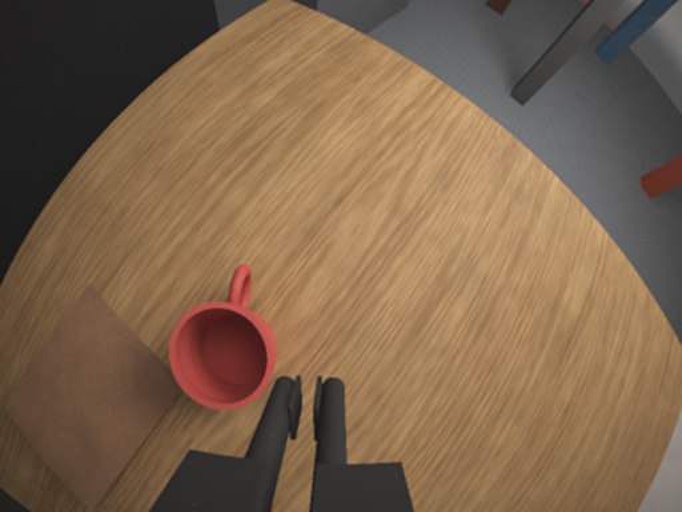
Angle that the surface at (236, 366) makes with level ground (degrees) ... 0°
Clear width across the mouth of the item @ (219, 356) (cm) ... 7 centimeters
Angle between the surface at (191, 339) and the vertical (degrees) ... 2°
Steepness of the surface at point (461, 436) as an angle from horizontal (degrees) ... 0°
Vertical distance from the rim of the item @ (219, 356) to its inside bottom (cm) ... 7 centimeters
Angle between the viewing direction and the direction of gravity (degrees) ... 14°
